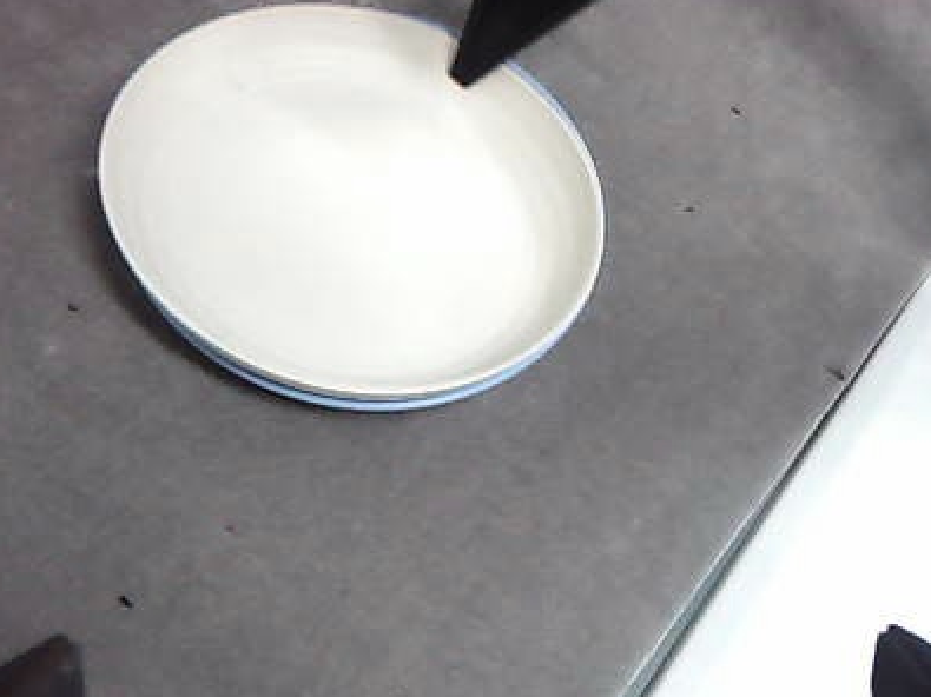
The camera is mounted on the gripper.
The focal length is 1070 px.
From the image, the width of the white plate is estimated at 8.1 inches.
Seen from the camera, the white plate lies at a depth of 18.1 inches.
